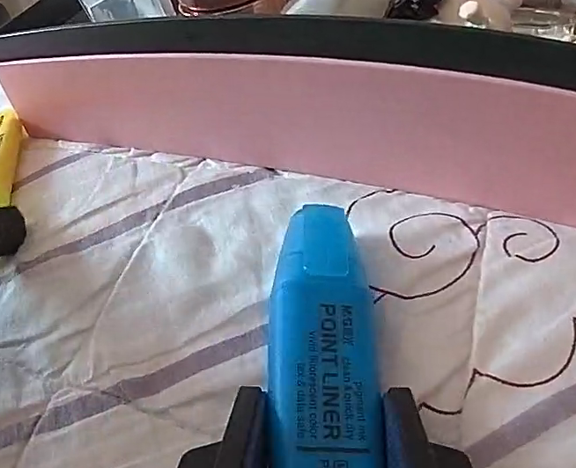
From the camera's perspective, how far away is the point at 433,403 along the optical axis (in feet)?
0.39

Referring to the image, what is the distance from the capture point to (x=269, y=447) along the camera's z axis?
103mm

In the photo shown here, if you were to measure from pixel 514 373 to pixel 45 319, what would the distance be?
0.14 m

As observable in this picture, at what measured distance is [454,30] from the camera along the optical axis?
12.7cm

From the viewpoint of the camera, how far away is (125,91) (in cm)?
19.7

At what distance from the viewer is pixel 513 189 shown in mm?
150

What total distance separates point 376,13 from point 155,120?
0.09 m

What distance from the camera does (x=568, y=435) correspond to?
0.10m

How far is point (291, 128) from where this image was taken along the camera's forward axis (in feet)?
0.57

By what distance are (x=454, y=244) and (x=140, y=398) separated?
9.7 centimetres

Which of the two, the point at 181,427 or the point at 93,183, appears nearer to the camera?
the point at 181,427

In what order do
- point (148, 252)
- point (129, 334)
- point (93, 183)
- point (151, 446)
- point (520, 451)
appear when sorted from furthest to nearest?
point (93, 183) > point (148, 252) > point (129, 334) > point (151, 446) > point (520, 451)

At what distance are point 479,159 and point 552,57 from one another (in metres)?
0.04

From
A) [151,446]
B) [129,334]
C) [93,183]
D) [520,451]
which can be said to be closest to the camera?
[520,451]

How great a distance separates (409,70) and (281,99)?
0.04m

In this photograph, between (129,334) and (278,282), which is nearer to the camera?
(278,282)

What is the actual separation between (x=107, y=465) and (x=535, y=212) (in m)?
0.14

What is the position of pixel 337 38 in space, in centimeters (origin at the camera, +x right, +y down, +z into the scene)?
(1.3, -5.5, 14.4)

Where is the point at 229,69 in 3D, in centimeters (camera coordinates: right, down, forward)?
(-1.9, -5.3, 16.8)

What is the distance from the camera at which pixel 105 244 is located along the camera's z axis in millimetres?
180

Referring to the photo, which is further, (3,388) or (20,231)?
(20,231)

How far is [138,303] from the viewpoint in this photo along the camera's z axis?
15.8 centimetres

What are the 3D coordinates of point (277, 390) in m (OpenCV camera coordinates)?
(-0.002, 0.032, 0.110)
